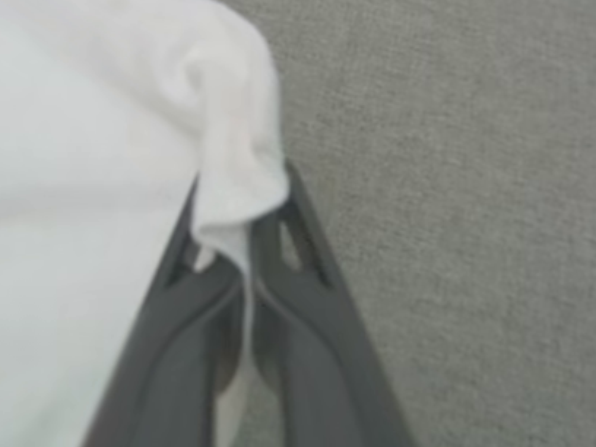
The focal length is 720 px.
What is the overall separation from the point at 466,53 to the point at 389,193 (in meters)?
0.062

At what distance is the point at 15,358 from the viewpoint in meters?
0.148

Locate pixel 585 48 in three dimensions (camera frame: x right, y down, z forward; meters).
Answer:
(0.101, -0.062, 0.253)

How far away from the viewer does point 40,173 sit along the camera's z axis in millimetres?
147

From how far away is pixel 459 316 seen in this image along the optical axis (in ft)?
0.689

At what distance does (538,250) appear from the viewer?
22.1 cm

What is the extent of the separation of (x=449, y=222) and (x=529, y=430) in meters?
0.060

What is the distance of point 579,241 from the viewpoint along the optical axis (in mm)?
225

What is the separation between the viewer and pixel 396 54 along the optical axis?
0.239 m

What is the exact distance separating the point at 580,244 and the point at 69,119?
157mm

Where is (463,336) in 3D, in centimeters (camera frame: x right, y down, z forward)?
(4.6, 3.1, 20.8)

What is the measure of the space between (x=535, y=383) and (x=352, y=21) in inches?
5.00

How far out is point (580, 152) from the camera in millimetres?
236

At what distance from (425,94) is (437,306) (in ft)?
0.231

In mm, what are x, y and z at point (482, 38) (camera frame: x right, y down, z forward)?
(64, -65, 247)

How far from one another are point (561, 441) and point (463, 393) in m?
0.028

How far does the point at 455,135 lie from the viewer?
231 millimetres

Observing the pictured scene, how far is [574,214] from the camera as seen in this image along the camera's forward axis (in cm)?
22.8
